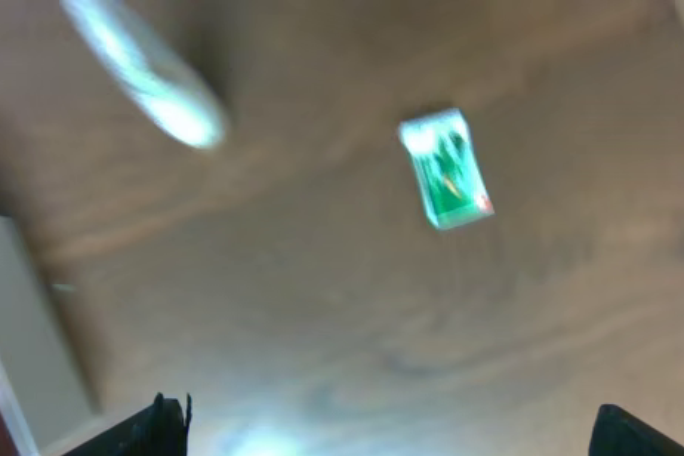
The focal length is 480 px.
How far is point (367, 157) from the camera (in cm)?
43.7
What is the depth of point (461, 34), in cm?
44.7
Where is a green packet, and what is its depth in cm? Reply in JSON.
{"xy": [436, 135], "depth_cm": 41.5}
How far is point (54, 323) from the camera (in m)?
0.397
